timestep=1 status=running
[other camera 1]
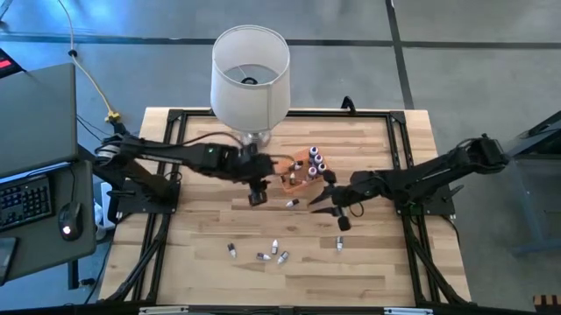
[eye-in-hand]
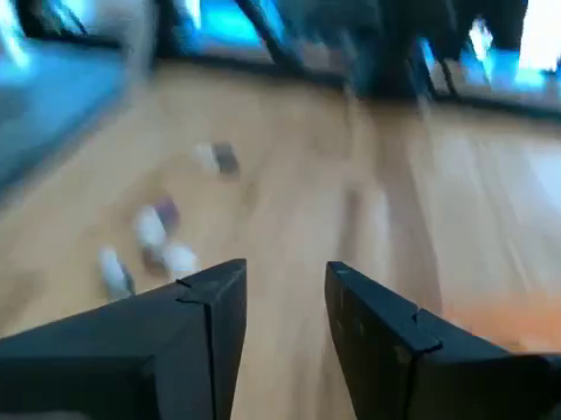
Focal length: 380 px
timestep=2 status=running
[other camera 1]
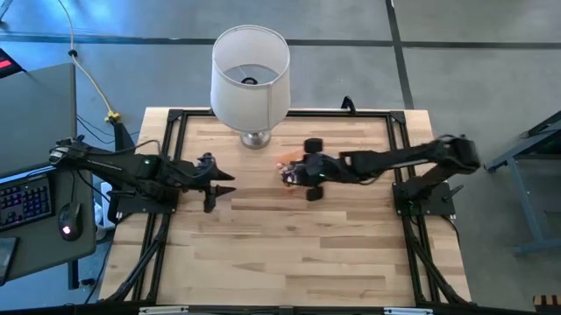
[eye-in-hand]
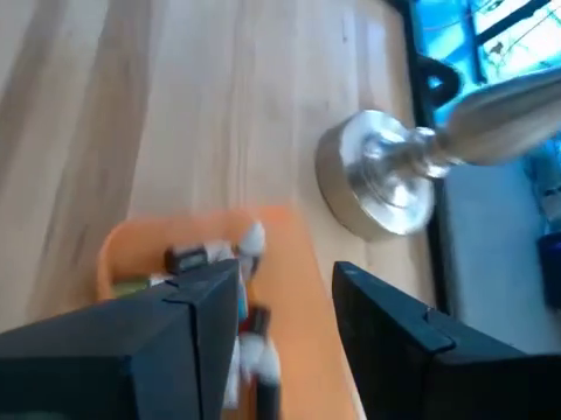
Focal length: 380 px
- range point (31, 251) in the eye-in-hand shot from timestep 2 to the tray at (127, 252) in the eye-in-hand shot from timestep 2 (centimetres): 5.2
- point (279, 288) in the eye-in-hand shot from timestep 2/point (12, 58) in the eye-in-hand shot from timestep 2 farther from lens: point (279, 288) in the eye-in-hand shot from timestep 2
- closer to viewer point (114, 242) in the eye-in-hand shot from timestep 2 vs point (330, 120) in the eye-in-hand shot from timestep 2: point (114, 242) in the eye-in-hand shot from timestep 2
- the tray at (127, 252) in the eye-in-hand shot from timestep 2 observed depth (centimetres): 23.4
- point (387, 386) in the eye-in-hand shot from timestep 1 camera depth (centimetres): 6.9
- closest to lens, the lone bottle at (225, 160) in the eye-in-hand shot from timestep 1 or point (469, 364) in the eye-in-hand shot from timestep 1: point (469, 364) in the eye-in-hand shot from timestep 1
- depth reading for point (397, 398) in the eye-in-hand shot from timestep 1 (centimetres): 6.5
